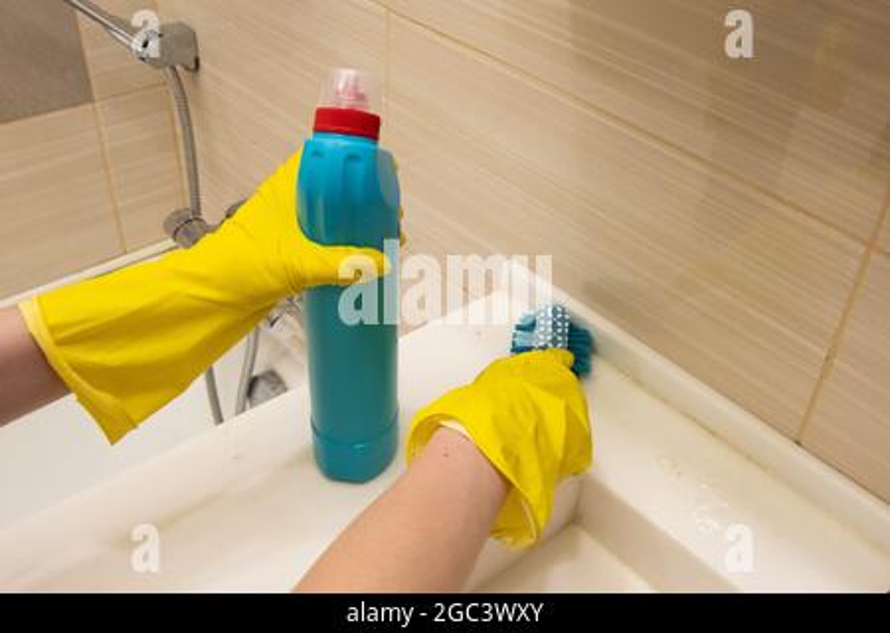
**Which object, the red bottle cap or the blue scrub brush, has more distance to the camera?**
The blue scrub brush

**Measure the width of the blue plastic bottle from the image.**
Approx. 64 mm

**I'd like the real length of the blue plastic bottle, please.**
Approx. 298 mm

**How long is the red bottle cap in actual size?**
Approx. 43 mm

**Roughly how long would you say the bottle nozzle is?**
Approx. 38 mm

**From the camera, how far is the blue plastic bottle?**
Approx. 960 mm

